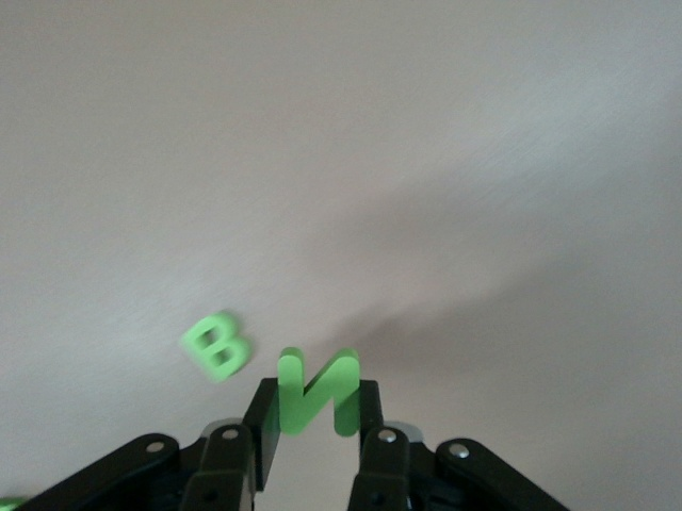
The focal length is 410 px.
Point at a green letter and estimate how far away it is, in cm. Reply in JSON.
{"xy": [337, 382], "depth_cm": 14.7}
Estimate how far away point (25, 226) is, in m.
0.216
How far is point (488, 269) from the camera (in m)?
0.208
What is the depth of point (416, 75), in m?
0.209
